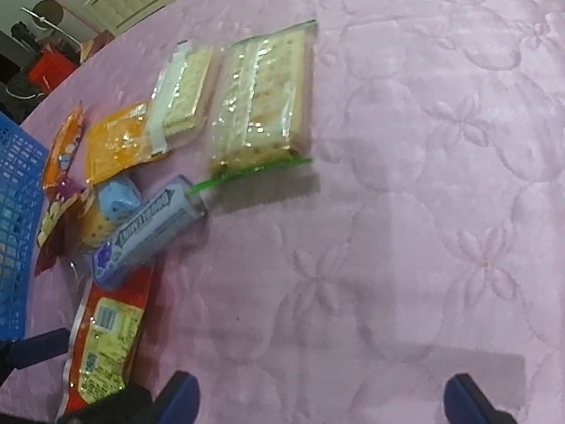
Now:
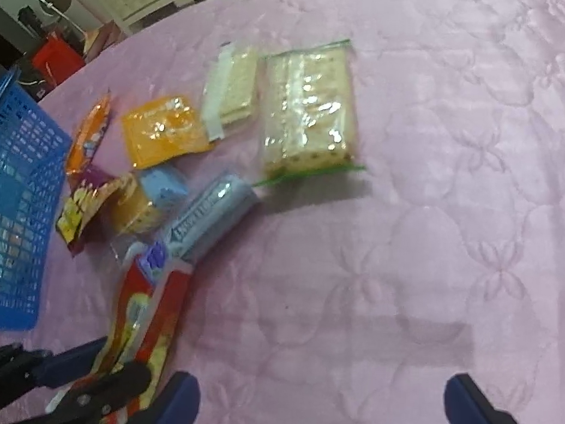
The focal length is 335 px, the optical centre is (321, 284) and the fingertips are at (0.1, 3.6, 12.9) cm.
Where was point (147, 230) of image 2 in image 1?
[101, 244]
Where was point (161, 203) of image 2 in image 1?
[113, 216]
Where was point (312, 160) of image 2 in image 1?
[255, 155]
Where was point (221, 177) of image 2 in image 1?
[170, 182]
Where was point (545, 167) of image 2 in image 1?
[537, 137]
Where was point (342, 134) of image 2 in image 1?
[288, 123]
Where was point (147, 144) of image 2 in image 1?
[104, 157]
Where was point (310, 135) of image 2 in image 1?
[254, 128]
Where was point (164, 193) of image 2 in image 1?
[116, 205]
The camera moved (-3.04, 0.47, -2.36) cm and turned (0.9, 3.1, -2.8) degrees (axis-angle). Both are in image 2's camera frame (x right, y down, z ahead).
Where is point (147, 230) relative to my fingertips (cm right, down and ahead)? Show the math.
Match in image 1: (101, 244)
Lens distortion: too large to triangulate
Depth: about 19.8 cm
Right of the camera: about -11.5 cm
Down from the camera: about -3.6 cm
Offset = (right, down, depth) - fingertips = (-11.5, -3.6, 19.8) - (0.1, 3.6, 12.9) = (-11.6, -7.2, 6.9) cm
Between the fingers? no
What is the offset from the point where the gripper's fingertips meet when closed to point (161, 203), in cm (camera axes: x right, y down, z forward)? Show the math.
Match in image 1: (113, 216)
Lens distortion: too large to triangulate
Depth: about 18.9 cm
Right of the camera: about -10.1 cm
Down from the camera: about -5.0 cm
Offset = (right, down, depth) - fingertips = (-10.1, -5.0, 18.9) - (0.1, 3.6, 12.9) = (-10.2, -8.6, 6.0) cm
Between the fingers? no
